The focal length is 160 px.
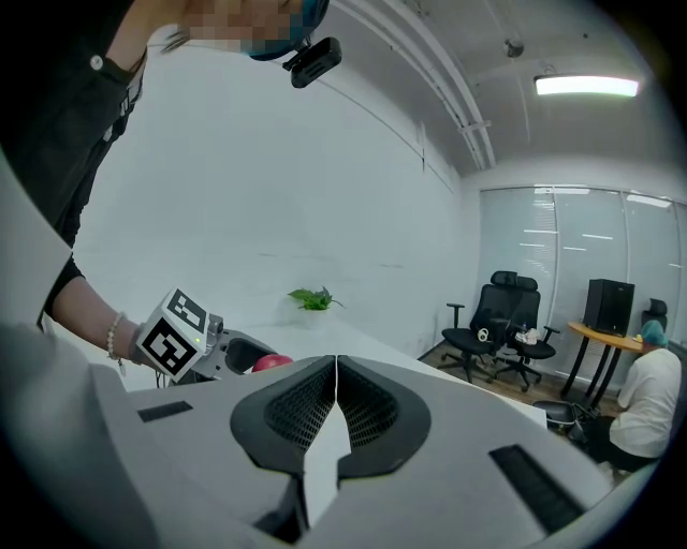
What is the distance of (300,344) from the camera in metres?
0.565

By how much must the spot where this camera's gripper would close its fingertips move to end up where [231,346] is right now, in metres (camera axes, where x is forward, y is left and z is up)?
(0.112, 0.175, -0.064)

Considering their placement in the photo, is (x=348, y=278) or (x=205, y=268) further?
(x=348, y=278)

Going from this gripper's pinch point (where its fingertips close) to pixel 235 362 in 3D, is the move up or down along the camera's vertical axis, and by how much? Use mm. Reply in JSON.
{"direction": "down", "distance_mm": 100}

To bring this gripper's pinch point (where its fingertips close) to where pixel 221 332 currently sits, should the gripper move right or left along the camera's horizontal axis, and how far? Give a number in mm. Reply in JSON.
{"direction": "left", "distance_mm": 186}

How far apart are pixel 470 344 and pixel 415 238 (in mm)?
1113

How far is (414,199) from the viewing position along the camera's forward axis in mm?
1219

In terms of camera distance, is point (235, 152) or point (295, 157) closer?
point (235, 152)

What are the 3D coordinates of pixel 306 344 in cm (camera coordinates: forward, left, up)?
(56.9, 13.9, -26.2)

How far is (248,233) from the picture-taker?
0.579 metres

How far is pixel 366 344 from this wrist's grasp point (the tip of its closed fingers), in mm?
562

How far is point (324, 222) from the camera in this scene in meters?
0.774

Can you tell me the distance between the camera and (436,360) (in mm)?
1647

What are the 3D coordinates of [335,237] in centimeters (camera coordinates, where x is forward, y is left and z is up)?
(81.9, 4.2, 19.2)

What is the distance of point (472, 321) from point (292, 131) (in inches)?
90.70

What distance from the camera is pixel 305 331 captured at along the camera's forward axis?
2.209 feet

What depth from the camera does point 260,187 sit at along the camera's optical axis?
1.899 feet

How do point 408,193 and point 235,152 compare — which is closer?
point 235,152

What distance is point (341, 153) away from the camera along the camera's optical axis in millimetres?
779

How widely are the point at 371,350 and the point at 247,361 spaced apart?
0.448m

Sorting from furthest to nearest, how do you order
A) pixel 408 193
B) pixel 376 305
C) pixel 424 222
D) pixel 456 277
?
pixel 456 277 → pixel 424 222 → pixel 408 193 → pixel 376 305

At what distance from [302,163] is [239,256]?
51.0 cm

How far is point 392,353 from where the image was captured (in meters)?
0.551

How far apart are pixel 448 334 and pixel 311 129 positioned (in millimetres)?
1984

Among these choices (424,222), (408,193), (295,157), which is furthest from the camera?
(424,222)

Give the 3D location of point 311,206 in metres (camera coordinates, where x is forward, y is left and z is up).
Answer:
(0.725, 0.151, 0.324)

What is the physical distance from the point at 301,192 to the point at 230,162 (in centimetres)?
32.9
